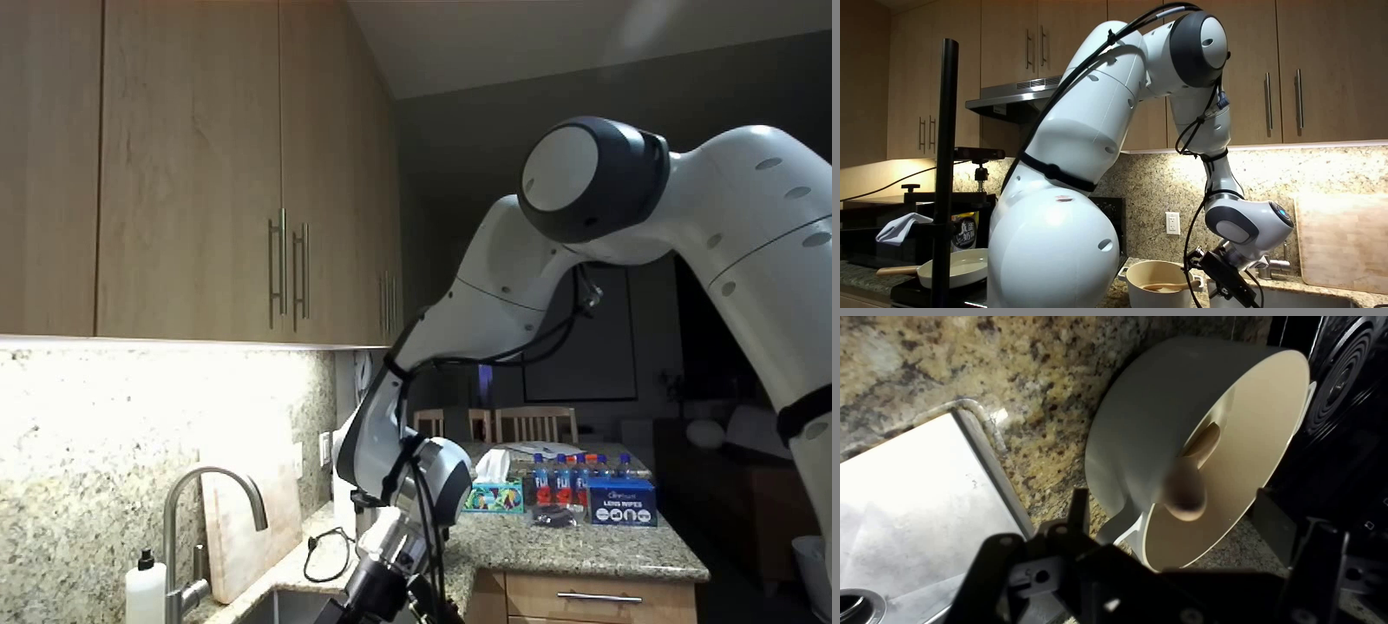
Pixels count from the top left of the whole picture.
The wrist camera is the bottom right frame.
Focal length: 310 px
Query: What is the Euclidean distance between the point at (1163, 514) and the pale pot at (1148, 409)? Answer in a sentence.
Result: The point at (1163, 514) and the pale pot at (1148, 409) are 20.9 cm apart.
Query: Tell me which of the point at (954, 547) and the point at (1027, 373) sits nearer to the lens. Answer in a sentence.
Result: When the point at (954, 547) and the point at (1027, 373) are compared by distance to the camera, the closer is the point at (1027, 373).
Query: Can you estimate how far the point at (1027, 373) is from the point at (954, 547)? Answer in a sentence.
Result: A string stretched from the point at (954, 547) to the point at (1027, 373) would measure 35.3 cm.
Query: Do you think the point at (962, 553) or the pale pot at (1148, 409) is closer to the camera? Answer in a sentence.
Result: Of the point at (962, 553) and the pale pot at (1148, 409), nearest the camera position is the pale pot at (1148, 409).
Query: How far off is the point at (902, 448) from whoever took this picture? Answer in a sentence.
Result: Along the camera's viewing axis, the point at (902, 448) is 35.4 cm out.
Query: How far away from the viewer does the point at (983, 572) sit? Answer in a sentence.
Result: Seen from the camera, the point at (983, 572) lies at a depth of 9.3 cm.
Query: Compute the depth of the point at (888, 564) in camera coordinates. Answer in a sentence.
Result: Along the camera's viewing axis, the point at (888, 564) is 41.9 cm out.
